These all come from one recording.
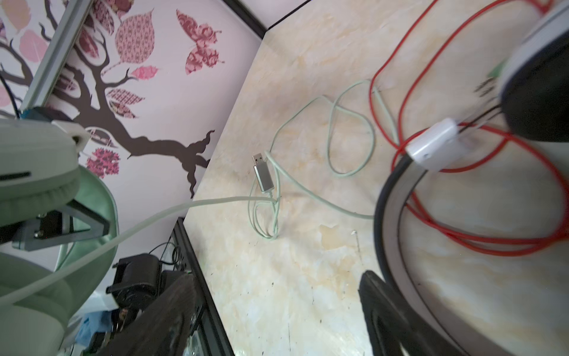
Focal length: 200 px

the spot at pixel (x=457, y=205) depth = 17 cm
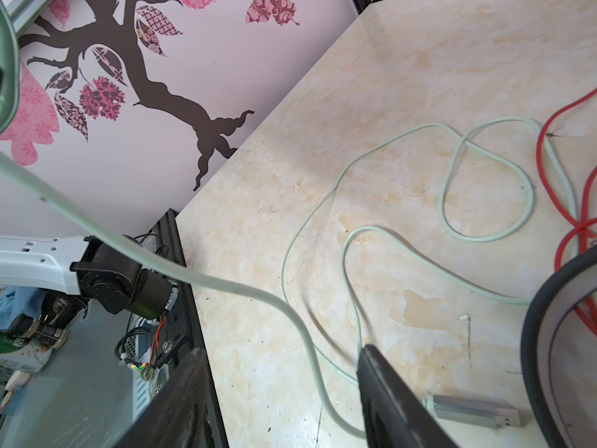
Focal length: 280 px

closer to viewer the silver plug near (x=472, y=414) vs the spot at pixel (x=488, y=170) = the silver plug near (x=472, y=414)
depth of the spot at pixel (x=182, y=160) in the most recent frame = 69 cm
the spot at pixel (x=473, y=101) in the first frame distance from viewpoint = 19 cm
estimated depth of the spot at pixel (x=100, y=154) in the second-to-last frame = 59 cm
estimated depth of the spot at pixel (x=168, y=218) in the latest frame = 69 cm
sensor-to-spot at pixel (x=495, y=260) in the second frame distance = 24 cm
